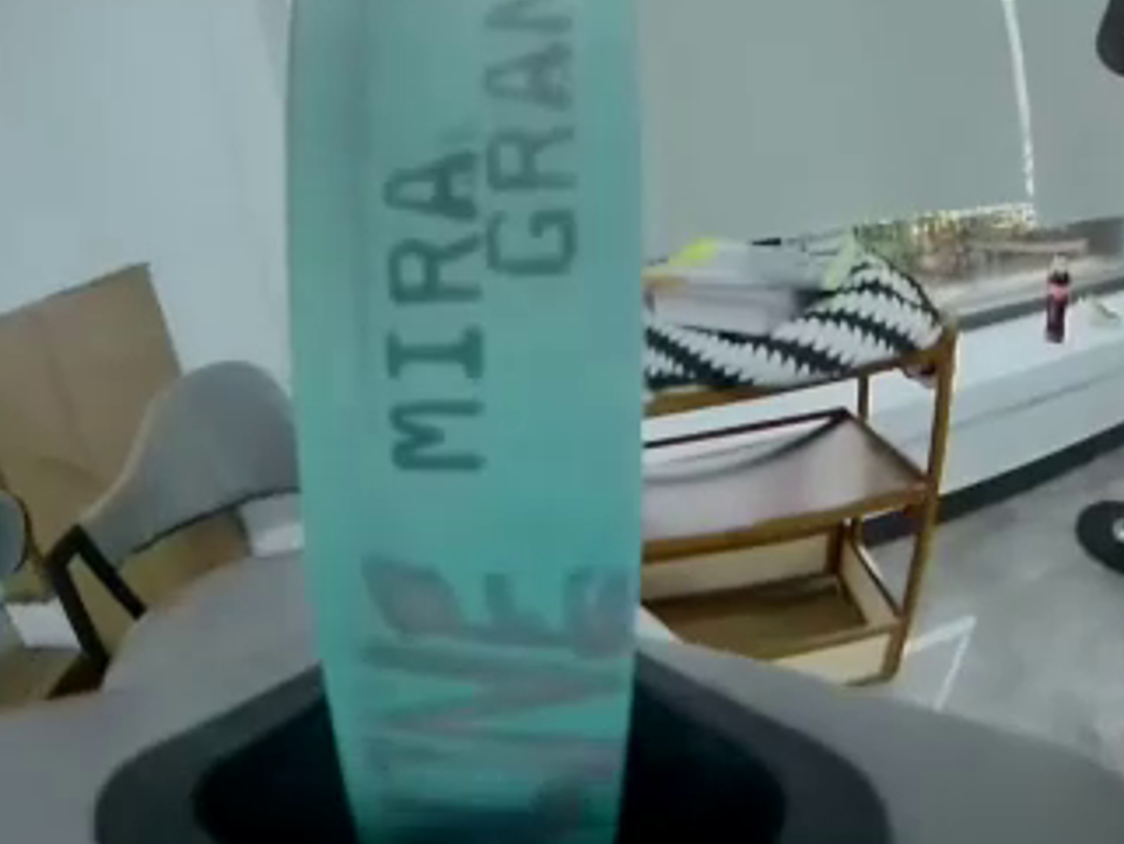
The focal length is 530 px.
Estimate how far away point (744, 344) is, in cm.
56.9
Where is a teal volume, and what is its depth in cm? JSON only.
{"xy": [460, 355], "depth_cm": 5.5}
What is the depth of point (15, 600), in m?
1.109
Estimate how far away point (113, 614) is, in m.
1.027
